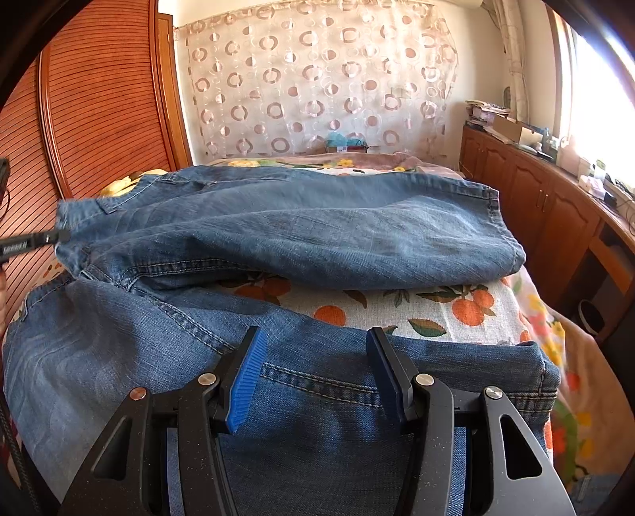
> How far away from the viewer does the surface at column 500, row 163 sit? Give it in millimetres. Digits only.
1175
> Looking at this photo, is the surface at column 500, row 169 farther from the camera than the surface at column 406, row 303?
yes
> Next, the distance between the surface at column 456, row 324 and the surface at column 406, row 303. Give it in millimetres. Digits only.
39
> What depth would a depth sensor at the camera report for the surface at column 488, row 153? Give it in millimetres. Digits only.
1290
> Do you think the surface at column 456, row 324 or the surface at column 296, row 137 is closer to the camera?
surface at column 456, row 324
